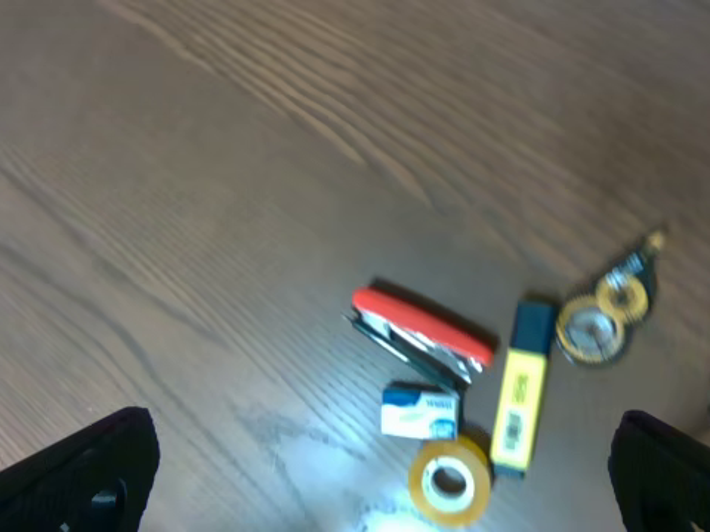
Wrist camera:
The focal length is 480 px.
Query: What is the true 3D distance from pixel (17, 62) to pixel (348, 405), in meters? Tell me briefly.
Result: The distance of pixel (17, 62) from pixel (348, 405) is about 0.467m.
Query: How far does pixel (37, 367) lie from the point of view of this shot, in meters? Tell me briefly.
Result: The image puts pixel (37, 367) at a depth of 0.462m.
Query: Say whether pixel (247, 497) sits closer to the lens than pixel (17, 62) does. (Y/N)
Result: Y
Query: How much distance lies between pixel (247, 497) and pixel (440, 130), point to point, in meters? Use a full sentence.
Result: A straight line from pixel (247, 497) to pixel (440, 130) would be 0.320m long.
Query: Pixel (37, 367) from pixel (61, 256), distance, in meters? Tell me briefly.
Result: Pixel (37, 367) and pixel (61, 256) sit about 0.107m from each other.
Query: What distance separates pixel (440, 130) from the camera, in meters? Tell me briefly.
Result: Looking through the camera, pixel (440, 130) is about 0.345m away.
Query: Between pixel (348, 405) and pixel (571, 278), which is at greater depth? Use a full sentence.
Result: In this photo, of pixel (348, 405) and pixel (571, 278), the more distant one is pixel (348, 405).
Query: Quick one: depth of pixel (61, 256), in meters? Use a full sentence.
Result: Relative to the camera, pixel (61, 256) sits at a depth of 0.458m.
